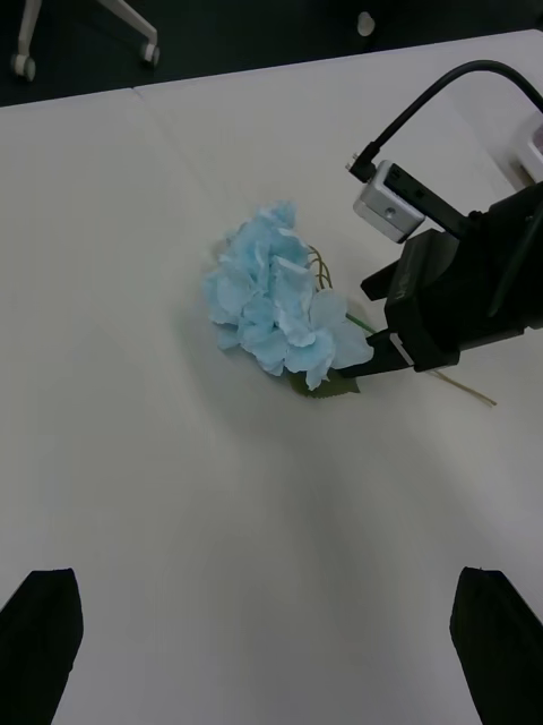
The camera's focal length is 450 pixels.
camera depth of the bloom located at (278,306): 30.1 cm
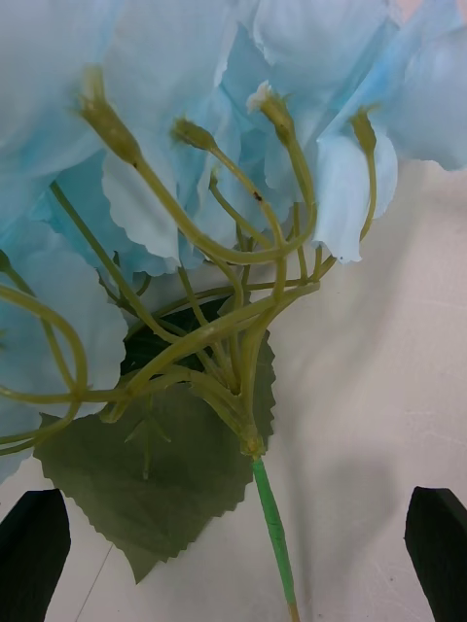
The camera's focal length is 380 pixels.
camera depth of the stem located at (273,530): 11.6 cm
